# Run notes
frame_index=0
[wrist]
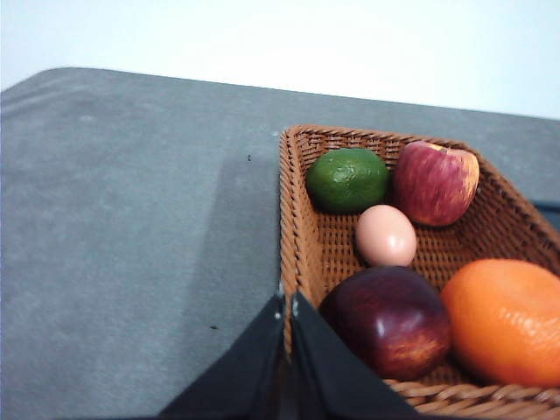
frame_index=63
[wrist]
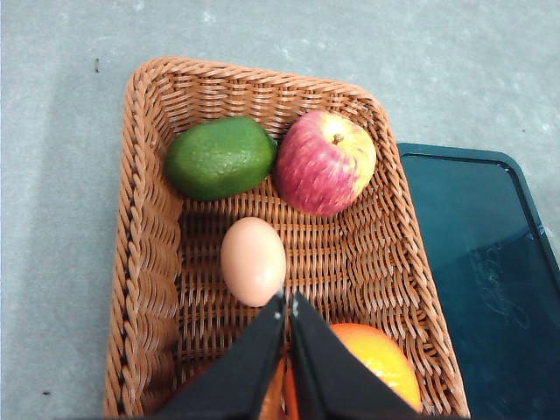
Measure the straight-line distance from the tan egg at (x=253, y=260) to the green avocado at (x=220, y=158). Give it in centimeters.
7.1
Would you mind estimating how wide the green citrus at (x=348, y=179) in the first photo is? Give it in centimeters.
7.4
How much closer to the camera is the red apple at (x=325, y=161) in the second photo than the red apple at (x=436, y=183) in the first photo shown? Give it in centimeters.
6.2
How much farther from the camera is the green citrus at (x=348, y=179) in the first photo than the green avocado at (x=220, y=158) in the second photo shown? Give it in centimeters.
7.5
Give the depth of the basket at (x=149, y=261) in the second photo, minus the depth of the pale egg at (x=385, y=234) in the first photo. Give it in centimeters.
-5.7
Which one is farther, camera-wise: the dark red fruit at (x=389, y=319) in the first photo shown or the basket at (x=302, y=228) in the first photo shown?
basket
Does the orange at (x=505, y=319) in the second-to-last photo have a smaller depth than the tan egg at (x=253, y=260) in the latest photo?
Yes.
